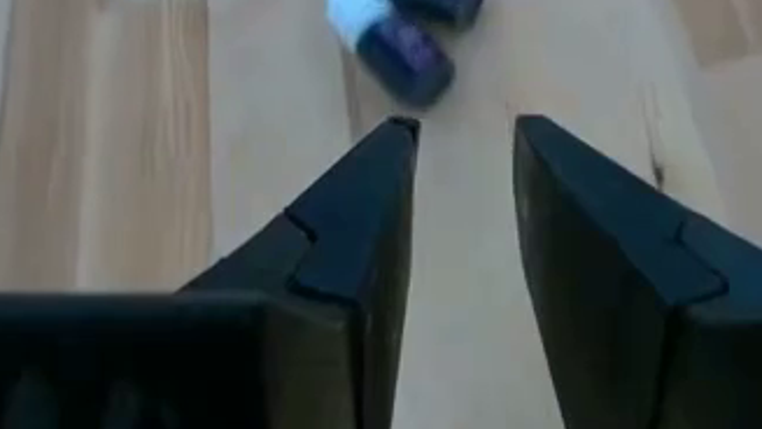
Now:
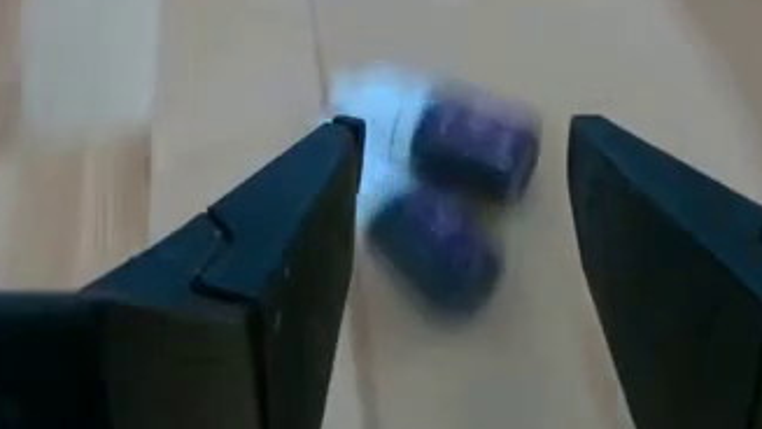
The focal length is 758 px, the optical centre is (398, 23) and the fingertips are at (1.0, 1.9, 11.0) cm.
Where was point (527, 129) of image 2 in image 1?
out of view
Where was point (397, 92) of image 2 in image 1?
out of view
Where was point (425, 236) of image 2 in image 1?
[392, 54]
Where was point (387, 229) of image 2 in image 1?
[367, 44]
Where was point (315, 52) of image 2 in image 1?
out of view
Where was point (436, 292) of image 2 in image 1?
[402, 92]
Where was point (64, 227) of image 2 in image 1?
[151, 68]
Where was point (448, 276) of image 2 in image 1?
[408, 81]
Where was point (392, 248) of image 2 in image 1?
[370, 58]
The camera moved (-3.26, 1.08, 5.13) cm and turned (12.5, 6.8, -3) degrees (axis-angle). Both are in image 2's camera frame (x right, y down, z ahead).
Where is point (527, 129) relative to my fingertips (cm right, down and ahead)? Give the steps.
In image 1: out of view, so can't triangulate
Estimated depth ~ 16.3 cm
Right of the camera = (x - centre x) * depth / focal length = (527 - 398) * 16.3 / 758 = 2.8 cm
Down from the camera = (y - centre y) * depth / focal length = (129 - 23) * 16.3 / 758 = 2.3 cm
From the fingertips = (right, down, depth) - fingertips = (2.8, 2.3, 16.3) - (1.0, 1.9, 11.0) = (1.8, 0.4, 5.3) cm
Between the fingers? no
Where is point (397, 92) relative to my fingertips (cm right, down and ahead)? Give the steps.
In image 1: out of view, so can't triangulate
Estimated depth ~ 18.4 cm
Right of the camera = (x - centre x) * depth / focal length = (397 - 398) * 18.4 / 758 = 0.0 cm
Down from the camera = (y - centre y) * depth / focal length = (92 - 23) * 18.4 / 758 = 1.7 cm
From the fingertips = (right, down, depth) - fingertips = (0.0, 1.7, 18.4) - (1.0, 1.9, 11.0) = (-1.0, -0.2, 7.4) cm
Between the fingers? no
